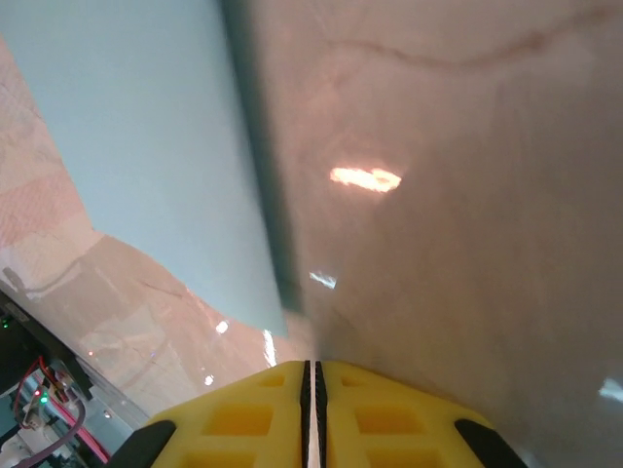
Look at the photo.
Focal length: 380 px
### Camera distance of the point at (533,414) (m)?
Roughly 0.063 m.

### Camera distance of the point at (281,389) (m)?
0.073 m.

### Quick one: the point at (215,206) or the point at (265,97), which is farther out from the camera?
The farther one is the point at (215,206).

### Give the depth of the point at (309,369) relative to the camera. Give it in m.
About 0.088 m from the camera.

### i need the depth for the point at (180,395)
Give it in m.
That's 0.191 m.

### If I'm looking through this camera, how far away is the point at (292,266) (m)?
About 0.082 m.

